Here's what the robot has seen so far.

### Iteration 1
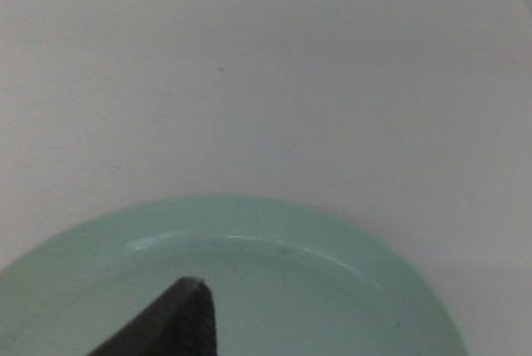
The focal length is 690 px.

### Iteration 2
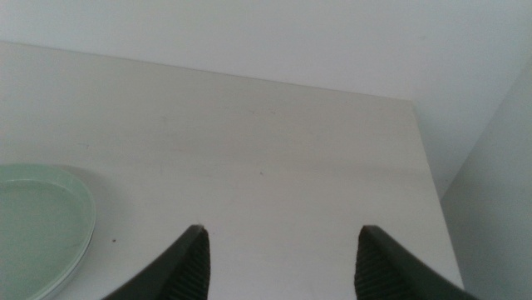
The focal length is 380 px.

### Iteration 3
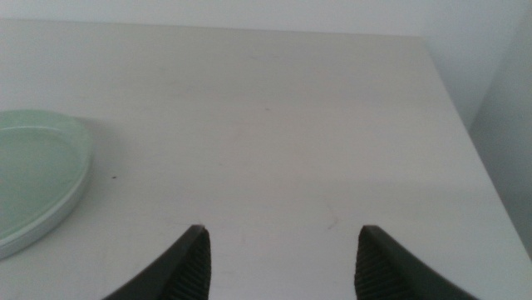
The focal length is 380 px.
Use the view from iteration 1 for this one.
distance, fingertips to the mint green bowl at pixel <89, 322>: 0.181 m
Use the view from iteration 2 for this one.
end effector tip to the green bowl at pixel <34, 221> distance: 0.360 m
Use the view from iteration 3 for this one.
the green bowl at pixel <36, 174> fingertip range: 0.318 m
